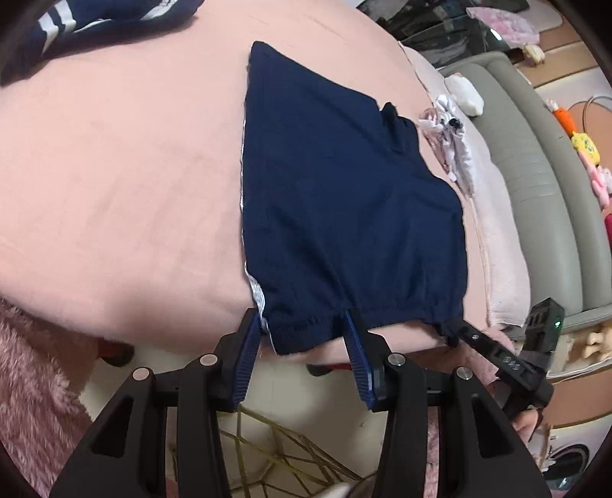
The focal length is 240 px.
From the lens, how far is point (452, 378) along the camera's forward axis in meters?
0.062

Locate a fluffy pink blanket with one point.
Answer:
[34, 383]

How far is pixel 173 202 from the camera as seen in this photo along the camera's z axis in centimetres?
12.1

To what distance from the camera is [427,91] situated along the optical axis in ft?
1.977

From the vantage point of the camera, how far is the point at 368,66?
0.359 m

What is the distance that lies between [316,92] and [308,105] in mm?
27

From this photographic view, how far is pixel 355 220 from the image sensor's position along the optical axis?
0.608 ft

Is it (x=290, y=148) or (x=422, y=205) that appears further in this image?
(x=422, y=205)

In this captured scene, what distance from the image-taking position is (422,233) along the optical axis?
23.2 centimetres

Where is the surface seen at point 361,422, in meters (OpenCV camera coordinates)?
(0.235, 0.647, 0.718)

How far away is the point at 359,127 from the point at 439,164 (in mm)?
293

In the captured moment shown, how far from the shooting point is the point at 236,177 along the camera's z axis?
14.7 cm

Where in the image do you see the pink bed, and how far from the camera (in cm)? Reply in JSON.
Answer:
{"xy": [114, 172], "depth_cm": 10.1}

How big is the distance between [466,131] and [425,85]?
0.772 ft

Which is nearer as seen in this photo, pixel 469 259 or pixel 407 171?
pixel 407 171

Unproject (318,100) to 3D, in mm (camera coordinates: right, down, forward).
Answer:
(17, -153, 197)

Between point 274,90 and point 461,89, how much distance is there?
1128mm

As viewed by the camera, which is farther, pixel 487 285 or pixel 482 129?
pixel 482 129

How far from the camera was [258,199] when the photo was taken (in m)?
0.145
